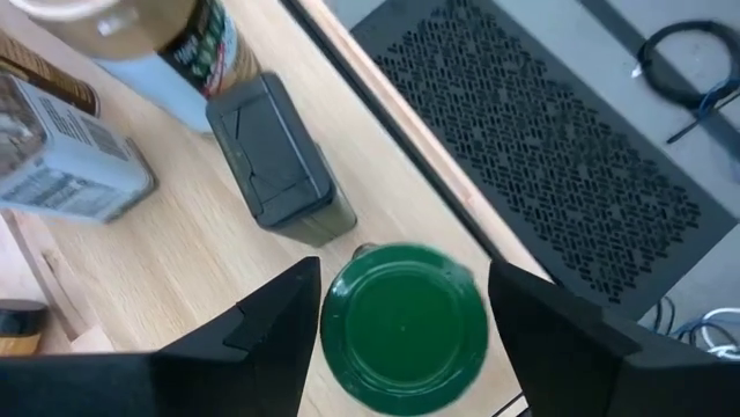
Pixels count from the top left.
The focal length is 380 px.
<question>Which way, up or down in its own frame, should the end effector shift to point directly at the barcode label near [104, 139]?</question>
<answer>Move up.</answer>
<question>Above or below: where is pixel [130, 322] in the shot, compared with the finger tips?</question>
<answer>In the shot, pixel [130, 322] is below the finger tips.</answer>
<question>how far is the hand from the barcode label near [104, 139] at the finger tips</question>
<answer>18.0 centimeters in a straight line.</answer>
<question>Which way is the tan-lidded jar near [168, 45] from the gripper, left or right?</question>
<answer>Left!</answer>
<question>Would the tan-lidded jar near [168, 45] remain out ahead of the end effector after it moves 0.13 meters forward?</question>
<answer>No</answer>
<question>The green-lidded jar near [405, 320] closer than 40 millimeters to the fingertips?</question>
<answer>Yes</answer>
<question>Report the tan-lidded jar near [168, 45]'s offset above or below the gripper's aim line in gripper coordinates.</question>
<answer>It's 6.5 centimeters up in the gripper's frame.</answer>
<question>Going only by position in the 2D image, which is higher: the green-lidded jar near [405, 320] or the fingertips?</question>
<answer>The fingertips are higher in the 2D image.</answer>
